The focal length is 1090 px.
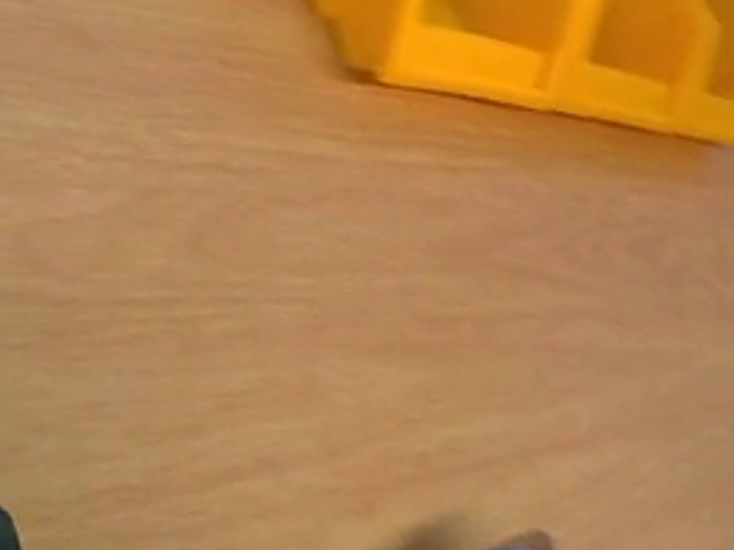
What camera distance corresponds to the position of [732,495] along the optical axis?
0.521 meters

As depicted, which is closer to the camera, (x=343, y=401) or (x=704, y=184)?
(x=343, y=401)

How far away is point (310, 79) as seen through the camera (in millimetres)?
485

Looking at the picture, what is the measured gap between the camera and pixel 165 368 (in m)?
0.361

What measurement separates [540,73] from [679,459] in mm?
201

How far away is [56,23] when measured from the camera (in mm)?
408

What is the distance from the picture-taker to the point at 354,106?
0.494m

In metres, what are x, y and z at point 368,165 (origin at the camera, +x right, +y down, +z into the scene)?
(0.001, -0.048, 0.478)

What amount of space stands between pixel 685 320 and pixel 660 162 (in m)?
0.126

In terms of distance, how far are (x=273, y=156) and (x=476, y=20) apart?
187mm

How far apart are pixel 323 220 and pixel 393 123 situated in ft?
0.282

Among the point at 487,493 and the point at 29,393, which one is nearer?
the point at 29,393

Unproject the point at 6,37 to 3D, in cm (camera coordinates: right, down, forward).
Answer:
(-12.3, -8.3, 39.1)

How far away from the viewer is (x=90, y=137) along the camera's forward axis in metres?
0.391

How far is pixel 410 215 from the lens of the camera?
0.478 metres

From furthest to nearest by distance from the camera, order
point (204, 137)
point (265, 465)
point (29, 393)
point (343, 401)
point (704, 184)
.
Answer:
point (704, 184)
point (204, 137)
point (343, 401)
point (265, 465)
point (29, 393)

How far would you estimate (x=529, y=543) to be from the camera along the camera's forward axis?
0.360 metres

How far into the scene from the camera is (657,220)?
618 mm

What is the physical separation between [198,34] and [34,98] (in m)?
0.092

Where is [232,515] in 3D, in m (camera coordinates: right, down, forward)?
(-0.040, 0.073, 0.348)

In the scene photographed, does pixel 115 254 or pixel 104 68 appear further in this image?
pixel 104 68

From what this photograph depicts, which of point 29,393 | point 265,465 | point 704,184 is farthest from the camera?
point 704,184

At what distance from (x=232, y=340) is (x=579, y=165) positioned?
0.279 metres
